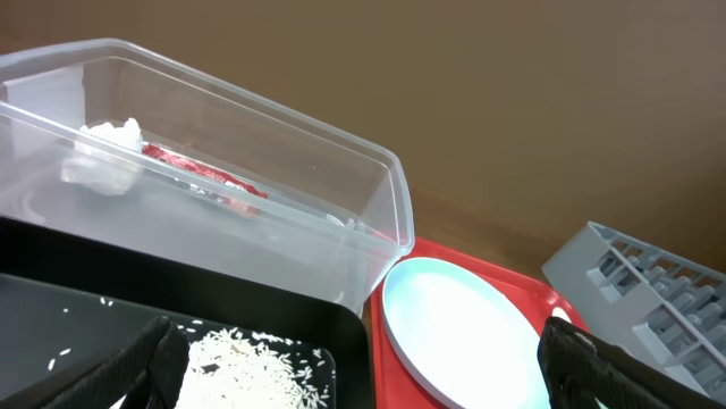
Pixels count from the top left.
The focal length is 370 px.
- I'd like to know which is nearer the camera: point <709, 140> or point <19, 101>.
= point <19, 101>
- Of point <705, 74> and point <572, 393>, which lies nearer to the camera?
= point <572, 393>
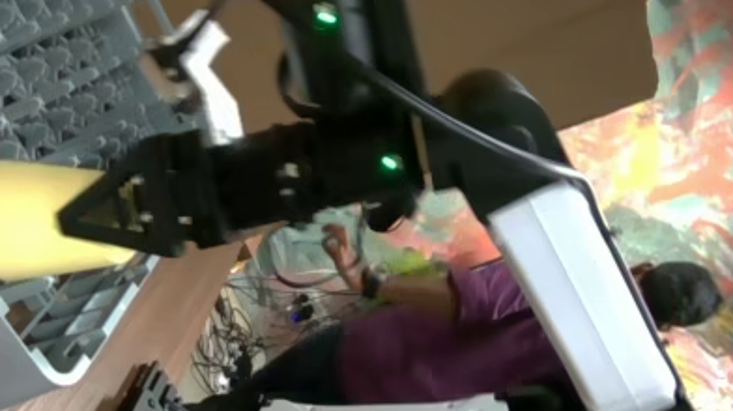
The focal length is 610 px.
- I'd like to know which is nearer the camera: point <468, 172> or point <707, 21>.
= point <468, 172>
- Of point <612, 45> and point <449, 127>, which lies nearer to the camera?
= point <449, 127>
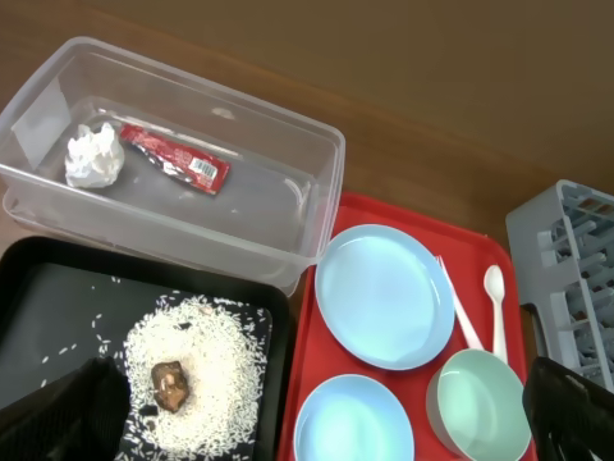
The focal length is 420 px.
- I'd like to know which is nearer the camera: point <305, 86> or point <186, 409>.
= point <186, 409>
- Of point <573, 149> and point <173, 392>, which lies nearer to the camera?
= point <173, 392>
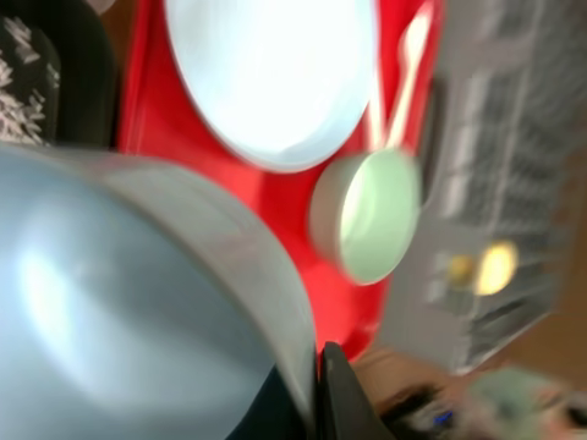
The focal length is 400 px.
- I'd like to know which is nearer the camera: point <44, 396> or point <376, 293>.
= point <44, 396>
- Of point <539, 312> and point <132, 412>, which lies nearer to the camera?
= point <132, 412>
